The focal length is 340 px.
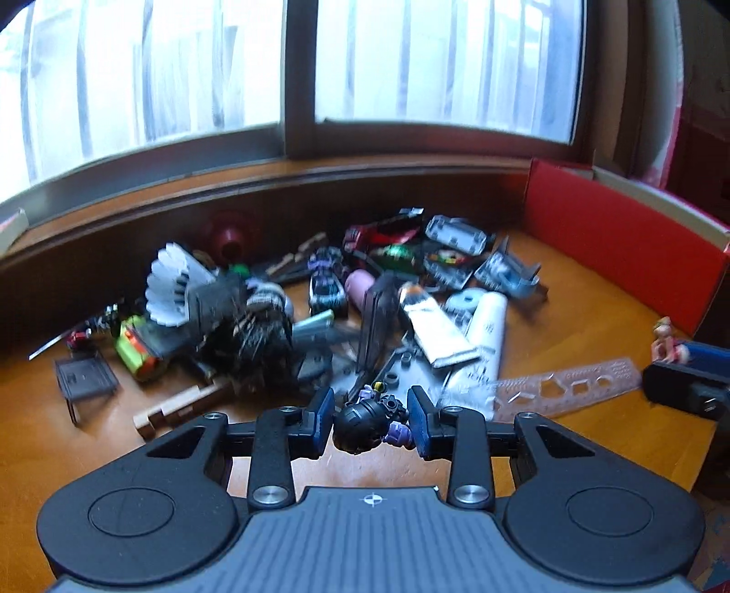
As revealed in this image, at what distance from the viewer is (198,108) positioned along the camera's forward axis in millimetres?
427

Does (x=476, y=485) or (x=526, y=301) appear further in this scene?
(x=526, y=301)

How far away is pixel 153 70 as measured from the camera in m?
0.349

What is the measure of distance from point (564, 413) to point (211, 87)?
0.620m

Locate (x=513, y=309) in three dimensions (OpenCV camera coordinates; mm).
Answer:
(138, -1, 321)

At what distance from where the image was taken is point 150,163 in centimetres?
35.6

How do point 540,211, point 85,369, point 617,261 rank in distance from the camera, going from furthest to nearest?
point 540,211
point 617,261
point 85,369

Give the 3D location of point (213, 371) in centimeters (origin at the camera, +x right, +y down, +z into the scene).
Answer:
(-11.0, 4.2, 21.5)

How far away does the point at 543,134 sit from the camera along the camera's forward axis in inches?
29.21

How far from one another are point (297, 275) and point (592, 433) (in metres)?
0.296

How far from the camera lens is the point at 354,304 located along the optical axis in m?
0.300

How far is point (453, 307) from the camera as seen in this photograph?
30.7 centimetres

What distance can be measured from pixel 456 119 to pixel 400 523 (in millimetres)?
792

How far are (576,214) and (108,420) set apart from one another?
573 millimetres

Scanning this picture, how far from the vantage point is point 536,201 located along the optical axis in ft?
1.525

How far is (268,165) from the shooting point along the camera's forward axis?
0.390 metres

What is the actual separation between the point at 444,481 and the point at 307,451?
0.113m

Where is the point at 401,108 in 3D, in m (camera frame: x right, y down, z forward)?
(0.056, -0.403, 0.598)

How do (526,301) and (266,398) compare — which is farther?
(526,301)

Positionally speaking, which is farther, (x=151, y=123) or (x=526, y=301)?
(x=151, y=123)

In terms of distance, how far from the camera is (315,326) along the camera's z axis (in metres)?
0.243

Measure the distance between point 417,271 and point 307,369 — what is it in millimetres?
153

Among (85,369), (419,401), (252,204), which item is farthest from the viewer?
(252,204)
